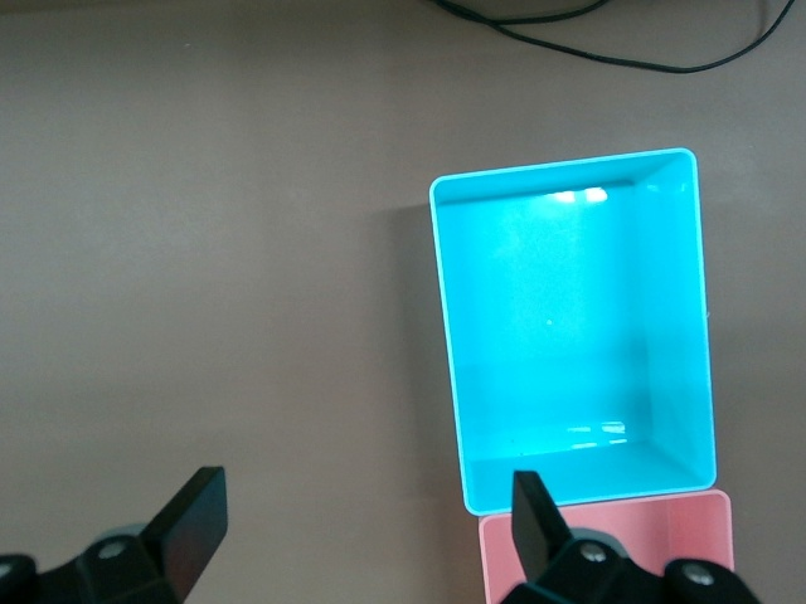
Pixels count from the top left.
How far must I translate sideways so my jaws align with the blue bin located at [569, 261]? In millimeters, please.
194 mm to the right
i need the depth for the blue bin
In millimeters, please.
Approximately 533 mm
